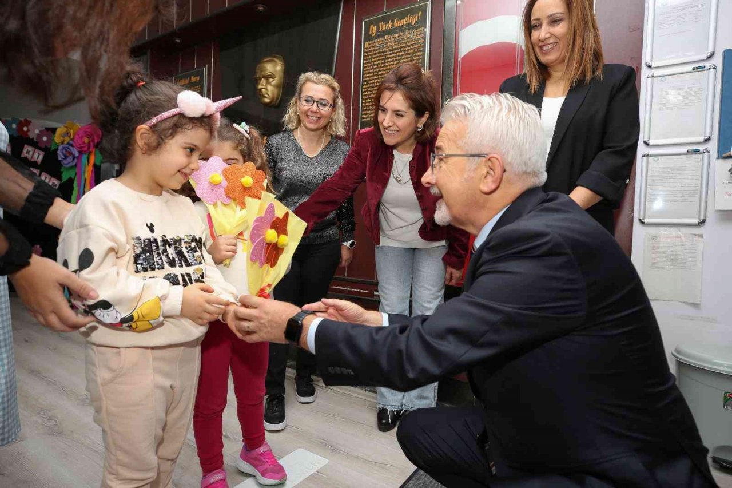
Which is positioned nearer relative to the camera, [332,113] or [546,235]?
[546,235]

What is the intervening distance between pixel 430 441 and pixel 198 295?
77cm

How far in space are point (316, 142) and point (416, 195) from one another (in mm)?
631

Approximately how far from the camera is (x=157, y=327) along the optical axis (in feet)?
3.80

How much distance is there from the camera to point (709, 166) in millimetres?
1989

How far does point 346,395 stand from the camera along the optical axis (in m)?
2.58

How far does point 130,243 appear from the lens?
1121 millimetres

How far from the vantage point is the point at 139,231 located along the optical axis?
44.8 inches

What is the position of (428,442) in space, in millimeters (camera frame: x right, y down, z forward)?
(180, 576, 1349)

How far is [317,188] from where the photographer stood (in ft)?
7.38

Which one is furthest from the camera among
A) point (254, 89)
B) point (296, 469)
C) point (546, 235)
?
point (254, 89)

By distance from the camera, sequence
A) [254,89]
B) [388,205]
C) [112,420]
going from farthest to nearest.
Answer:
[254,89]
[388,205]
[112,420]

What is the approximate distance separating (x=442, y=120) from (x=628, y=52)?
59.2 inches

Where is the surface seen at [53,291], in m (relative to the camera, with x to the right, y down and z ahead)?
(-0.52, 0.08, 0.77)

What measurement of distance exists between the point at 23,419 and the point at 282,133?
187 centimetres

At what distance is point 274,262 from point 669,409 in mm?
1027

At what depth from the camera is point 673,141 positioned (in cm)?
205

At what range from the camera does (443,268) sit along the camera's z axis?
2182mm

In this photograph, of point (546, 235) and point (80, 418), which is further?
point (80, 418)

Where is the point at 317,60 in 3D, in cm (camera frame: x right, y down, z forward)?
(-36, -137, 347)

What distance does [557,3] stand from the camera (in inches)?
68.4

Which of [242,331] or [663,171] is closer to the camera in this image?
[242,331]

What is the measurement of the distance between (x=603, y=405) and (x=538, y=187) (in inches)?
21.1
